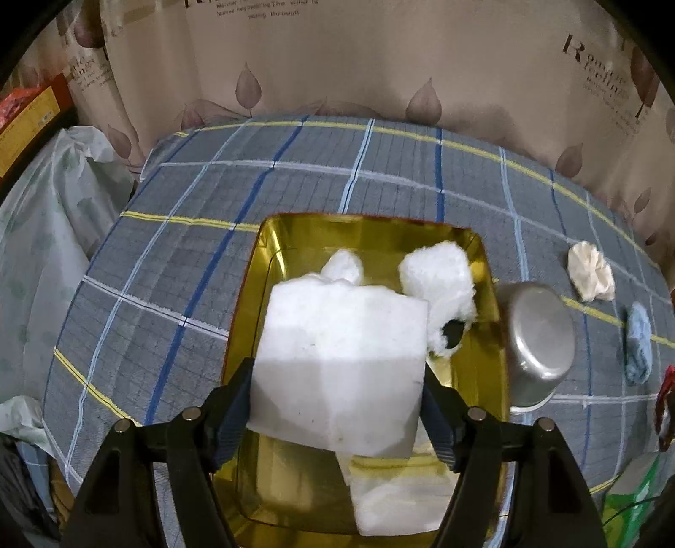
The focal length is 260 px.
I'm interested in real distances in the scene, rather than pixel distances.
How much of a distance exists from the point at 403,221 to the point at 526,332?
0.430 feet

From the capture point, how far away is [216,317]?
0.205 meters

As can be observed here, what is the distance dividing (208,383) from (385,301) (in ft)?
0.512

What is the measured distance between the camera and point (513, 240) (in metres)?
0.242

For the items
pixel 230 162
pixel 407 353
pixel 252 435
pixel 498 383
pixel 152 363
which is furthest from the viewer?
pixel 230 162

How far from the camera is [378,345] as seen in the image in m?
0.105

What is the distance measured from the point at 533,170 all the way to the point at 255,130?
457 millimetres

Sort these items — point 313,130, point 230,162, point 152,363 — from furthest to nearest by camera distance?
1. point 313,130
2. point 230,162
3. point 152,363

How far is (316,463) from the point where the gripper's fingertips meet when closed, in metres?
0.092

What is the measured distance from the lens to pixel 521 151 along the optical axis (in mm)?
295

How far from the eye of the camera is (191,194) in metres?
0.281

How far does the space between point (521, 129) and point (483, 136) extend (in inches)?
2.77

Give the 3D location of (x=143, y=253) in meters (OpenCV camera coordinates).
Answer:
(-0.220, -0.043, 0.241)

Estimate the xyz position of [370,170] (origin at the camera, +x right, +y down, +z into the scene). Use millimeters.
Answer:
(45, -144, 286)

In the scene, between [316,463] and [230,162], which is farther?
[230,162]

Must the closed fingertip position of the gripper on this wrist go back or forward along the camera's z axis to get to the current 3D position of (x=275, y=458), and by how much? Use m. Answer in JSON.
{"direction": "forward", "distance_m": 0.024}

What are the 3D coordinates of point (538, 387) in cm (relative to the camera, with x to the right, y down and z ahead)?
(16.2, 7.6, 14.5)

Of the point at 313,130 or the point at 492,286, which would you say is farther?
the point at 313,130

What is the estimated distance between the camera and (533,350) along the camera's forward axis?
147mm

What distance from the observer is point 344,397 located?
97 millimetres

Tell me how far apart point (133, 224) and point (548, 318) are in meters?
0.474

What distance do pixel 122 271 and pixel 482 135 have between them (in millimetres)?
534

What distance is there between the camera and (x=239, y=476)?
0.142 m

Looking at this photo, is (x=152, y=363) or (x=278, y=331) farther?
(x=152, y=363)

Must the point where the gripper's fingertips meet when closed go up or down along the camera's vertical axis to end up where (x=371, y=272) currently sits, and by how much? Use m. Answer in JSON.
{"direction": "up", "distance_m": 0.050}

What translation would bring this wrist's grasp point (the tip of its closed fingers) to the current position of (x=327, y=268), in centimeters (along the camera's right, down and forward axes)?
(-0.4, -5.1, 5.8)

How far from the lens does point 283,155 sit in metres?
0.305
